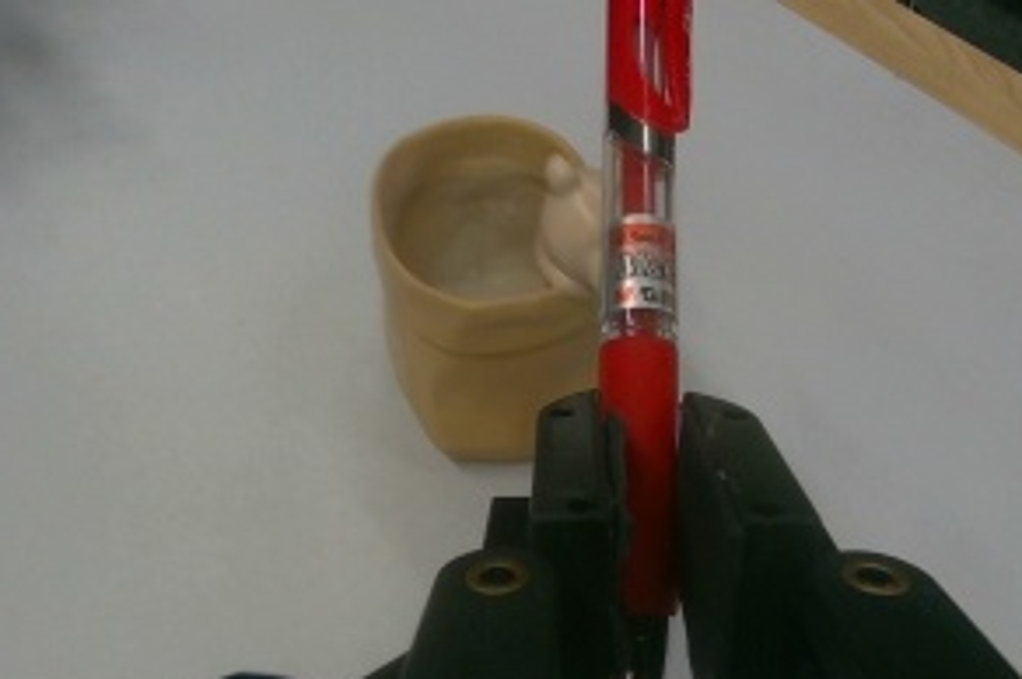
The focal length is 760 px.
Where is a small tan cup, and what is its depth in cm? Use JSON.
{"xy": [491, 327], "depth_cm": 20.1}
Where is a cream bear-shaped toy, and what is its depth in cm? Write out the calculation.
Location: (568, 236)
Edge pixels: (568, 162), (568, 288)
Size in the image = 288 − 162 = 126 px
Actual size ≈ 3.1 cm
Distance = focal length × actual size ÷ size in the image = 760 × 3.1 ÷ 126 = 18.7 cm
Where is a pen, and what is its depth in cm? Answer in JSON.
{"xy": [635, 358], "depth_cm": 10.5}
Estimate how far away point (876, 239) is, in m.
0.330
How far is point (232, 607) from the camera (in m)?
0.228
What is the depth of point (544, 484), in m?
0.086
